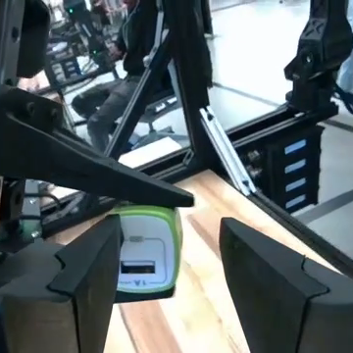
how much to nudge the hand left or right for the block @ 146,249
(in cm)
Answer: Left 1.0 centimeters.
